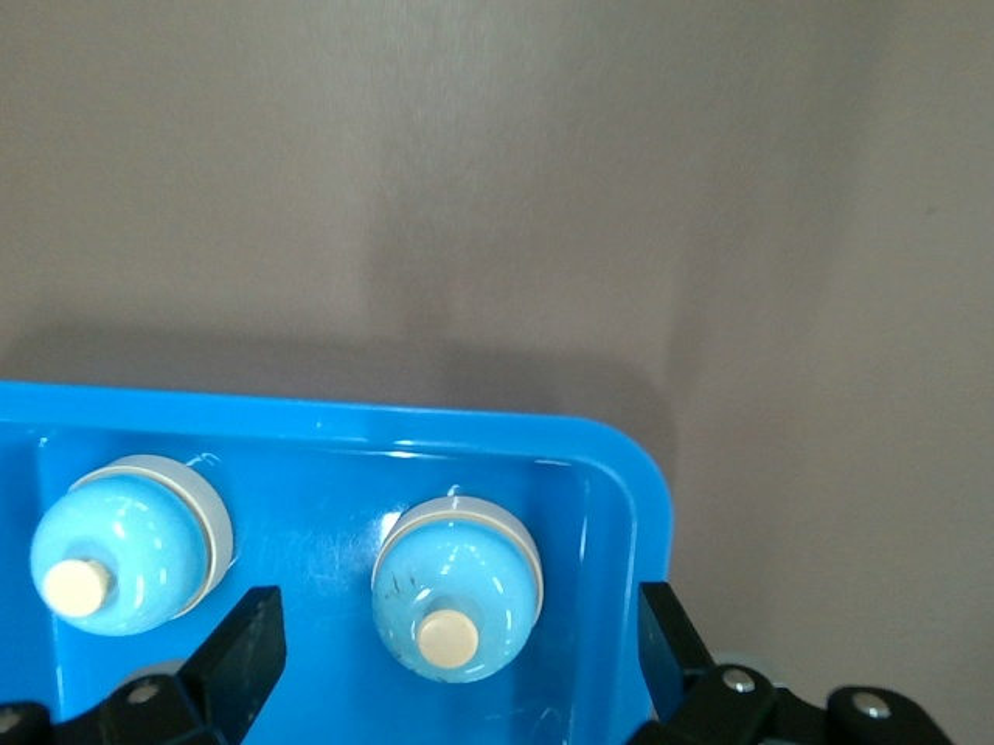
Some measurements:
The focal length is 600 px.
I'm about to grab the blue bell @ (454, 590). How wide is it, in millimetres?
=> 58 millimetres
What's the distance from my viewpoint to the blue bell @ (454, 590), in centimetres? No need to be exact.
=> 19 centimetres
